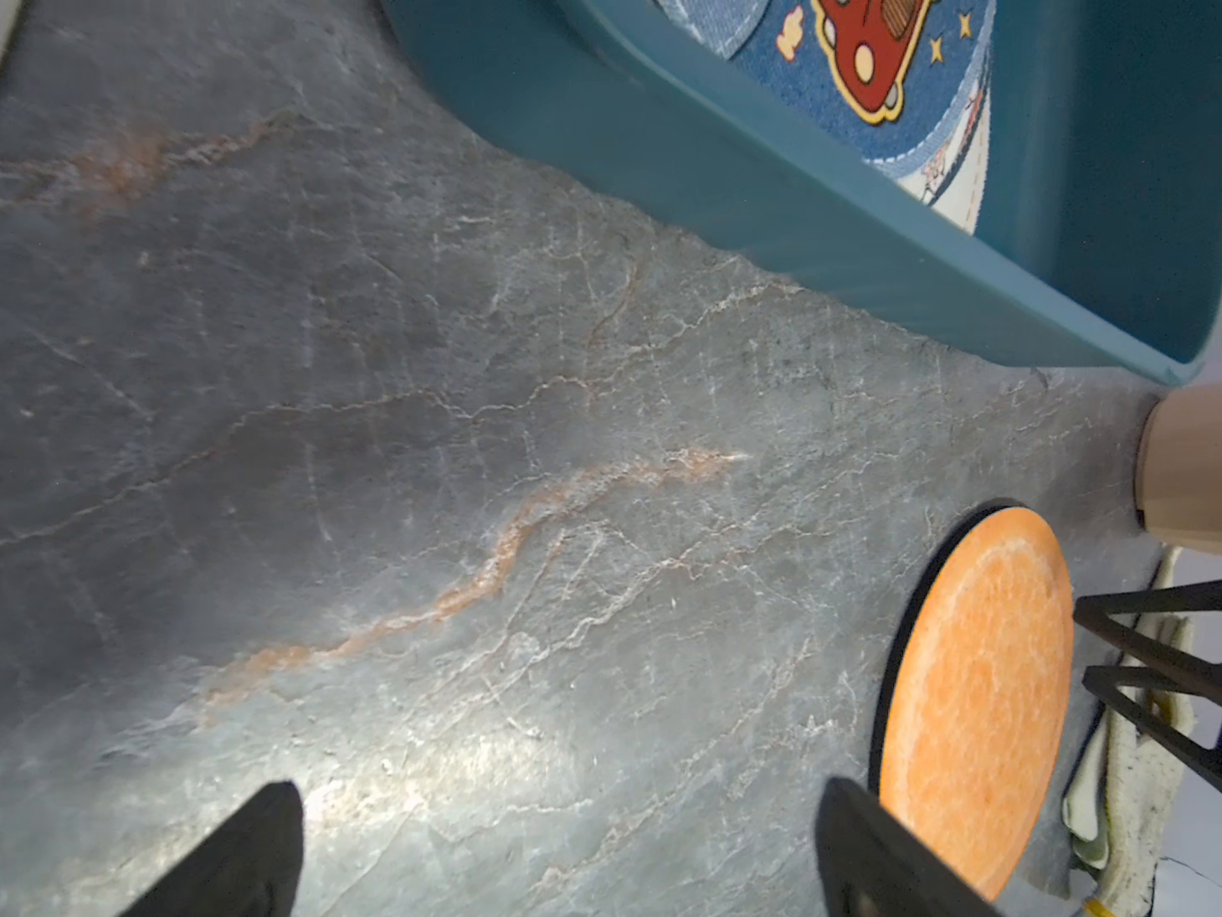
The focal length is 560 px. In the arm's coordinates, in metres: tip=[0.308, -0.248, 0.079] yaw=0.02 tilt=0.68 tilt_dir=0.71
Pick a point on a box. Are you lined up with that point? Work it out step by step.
Box: at (691, 174)
Where the gripper would land, going straight down: (417, 689)
Offset right in the image ≈ 0.046 m
Offset up in the image ≈ 0.114 m
Image right, in the arm's axes = (cos(yaw), sin(yaw)) = (cos(0.02), sin(0.02)) = (1.000, 0.020)
Image up, in the arm's axes = (-sin(yaw), cos(yaw)) = (-0.020, 1.000)
Move = offset right × image right + offset up × image up = 0.046 × (1.000, 0.020) + 0.114 × (-0.020, 1.000) = (0.044, 0.115) m
New position = tip + move = (0.308, -0.248) + (0.044, 0.115) = (0.352, -0.133) m
Length of the move = √(0.044² + 0.115²) = 0.123 m
Lined up (within 0.02 m)? 0.123 ≥ 0.02, so no
